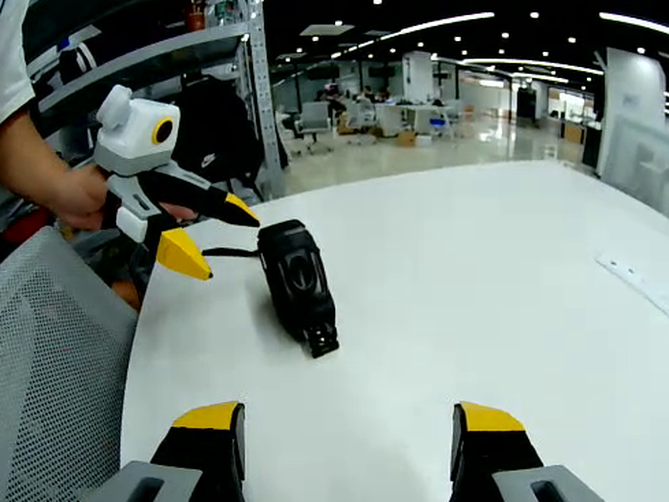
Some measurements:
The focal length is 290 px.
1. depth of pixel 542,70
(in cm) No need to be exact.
396 cm.
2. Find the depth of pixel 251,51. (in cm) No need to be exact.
80 cm.
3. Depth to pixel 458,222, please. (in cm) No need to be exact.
41 cm.
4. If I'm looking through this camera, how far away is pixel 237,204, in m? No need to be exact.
0.29 m.
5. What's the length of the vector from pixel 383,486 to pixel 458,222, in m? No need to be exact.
0.37 m.
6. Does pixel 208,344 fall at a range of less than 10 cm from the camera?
No.
